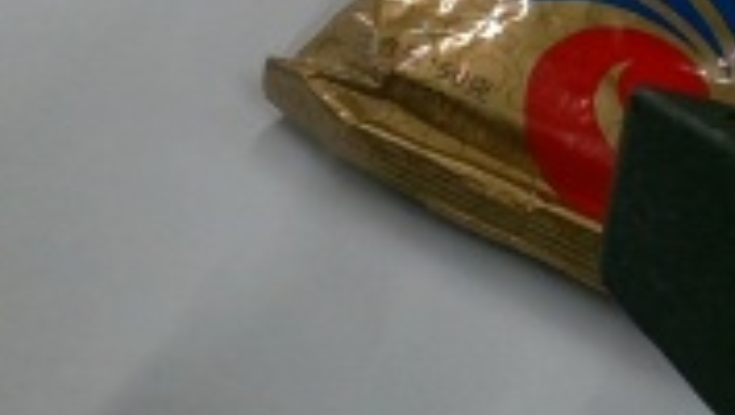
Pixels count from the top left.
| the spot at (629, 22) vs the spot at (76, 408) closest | The spot at (76, 408) |
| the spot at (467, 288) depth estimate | 16.7 cm |
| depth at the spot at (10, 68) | 17.3 cm |
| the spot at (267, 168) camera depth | 17.3 cm |
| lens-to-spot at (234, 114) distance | 17.8 cm |
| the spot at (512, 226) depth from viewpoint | 16.1 cm |
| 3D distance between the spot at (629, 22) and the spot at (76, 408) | 11.7 cm |
